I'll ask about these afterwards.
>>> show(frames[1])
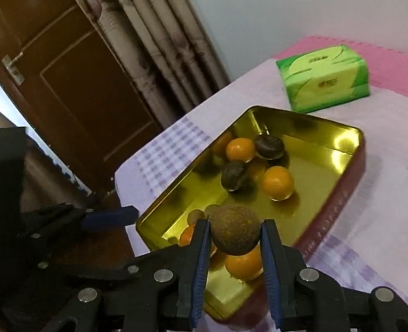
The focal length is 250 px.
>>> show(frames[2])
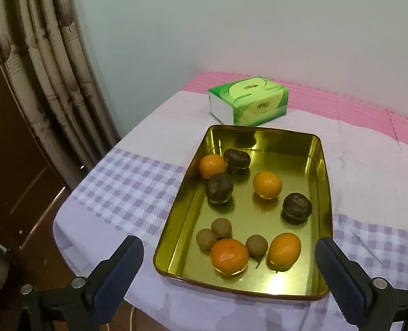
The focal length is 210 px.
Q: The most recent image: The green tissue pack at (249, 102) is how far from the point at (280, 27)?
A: 28.2 centimeters.
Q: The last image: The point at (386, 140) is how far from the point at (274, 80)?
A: 34.6 centimeters.
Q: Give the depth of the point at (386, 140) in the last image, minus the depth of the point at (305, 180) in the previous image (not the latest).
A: 4.3 centimeters.
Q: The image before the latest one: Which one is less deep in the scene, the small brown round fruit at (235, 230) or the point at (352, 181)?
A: The small brown round fruit at (235, 230).
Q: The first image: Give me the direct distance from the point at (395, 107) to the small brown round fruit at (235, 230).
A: 32.3 centimeters.
